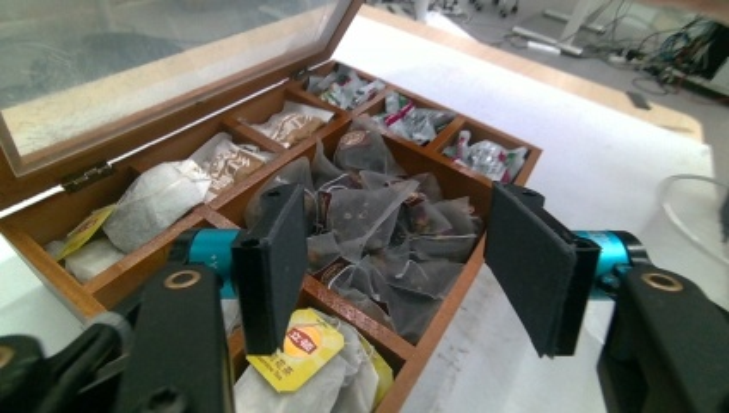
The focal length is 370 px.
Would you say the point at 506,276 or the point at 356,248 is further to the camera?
the point at 356,248

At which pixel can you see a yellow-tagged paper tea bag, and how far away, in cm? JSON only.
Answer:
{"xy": [296, 350], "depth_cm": 14.5}

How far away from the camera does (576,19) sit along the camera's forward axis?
246.2 cm

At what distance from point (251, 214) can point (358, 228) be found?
6.0 cm

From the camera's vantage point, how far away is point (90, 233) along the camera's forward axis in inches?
7.09

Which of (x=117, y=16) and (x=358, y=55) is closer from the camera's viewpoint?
(x=117, y=16)

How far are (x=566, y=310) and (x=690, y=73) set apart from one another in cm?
329.3

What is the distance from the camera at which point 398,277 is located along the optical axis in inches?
7.59

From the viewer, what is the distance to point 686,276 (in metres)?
0.273

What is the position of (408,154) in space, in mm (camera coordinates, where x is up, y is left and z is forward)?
(35, -31, 253)

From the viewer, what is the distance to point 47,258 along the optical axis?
6.28 inches

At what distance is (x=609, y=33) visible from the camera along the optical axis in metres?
2.723

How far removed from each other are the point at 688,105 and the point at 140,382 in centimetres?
302.1

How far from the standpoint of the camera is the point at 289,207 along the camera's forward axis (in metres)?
0.097

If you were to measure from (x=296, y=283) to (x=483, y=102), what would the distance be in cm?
38.1

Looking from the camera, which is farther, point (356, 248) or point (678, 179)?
point (678, 179)

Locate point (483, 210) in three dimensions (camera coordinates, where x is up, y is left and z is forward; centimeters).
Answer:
(-0.4, -7.8, 23.9)

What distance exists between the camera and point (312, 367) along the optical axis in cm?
13.9
